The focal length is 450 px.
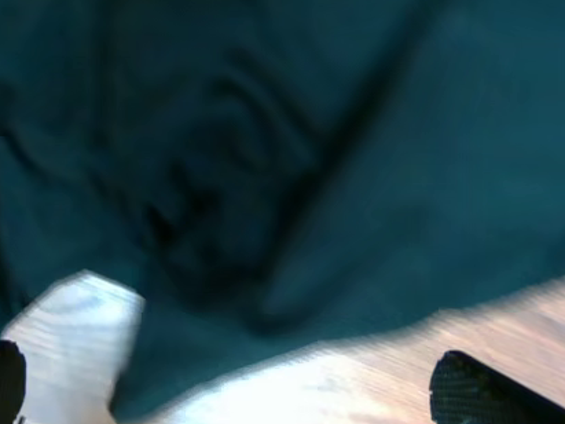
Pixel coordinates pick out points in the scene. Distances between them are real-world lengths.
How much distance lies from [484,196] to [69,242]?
7.68 inches

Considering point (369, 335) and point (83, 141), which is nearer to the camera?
point (83, 141)

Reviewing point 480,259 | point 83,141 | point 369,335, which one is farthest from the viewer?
point 369,335

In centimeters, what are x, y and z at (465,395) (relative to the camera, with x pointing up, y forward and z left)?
(-3.4, 8.7, -3.4)

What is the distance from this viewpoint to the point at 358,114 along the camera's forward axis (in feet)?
0.61

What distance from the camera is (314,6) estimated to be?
169 millimetres

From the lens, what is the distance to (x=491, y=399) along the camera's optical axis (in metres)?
0.08

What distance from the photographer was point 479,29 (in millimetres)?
173

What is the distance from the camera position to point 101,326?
240 millimetres

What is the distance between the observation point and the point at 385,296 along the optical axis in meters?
0.23

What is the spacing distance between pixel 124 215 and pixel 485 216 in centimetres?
16.6

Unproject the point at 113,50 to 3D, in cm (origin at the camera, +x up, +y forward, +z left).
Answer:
(6.5, 17.3, 6.8)

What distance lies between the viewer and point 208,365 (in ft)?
0.81

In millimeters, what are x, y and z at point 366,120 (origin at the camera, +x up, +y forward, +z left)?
(38, 189, -34)

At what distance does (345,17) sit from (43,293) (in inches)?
7.92

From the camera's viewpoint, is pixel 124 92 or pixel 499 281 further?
pixel 499 281

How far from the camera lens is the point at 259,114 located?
187mm

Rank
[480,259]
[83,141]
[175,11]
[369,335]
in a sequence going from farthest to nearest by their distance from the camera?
[369,335] → [480,259] → [83,141] → [175,11]

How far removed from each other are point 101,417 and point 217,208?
0.570 feet

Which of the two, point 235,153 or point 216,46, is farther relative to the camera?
point 235,153

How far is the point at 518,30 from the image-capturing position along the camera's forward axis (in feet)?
0.57
